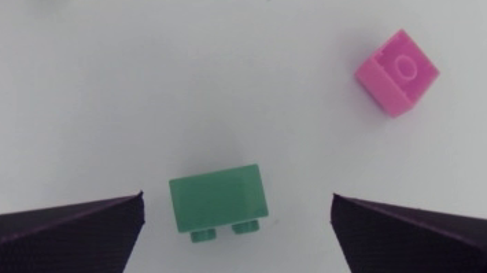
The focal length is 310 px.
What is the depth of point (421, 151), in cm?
14.8
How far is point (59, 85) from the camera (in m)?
0.140
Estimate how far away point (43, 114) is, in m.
0.136
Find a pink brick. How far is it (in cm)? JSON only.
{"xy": [397, 73], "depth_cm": 13.6}
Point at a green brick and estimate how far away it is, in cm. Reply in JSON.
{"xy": [220, 199], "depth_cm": 10.3}
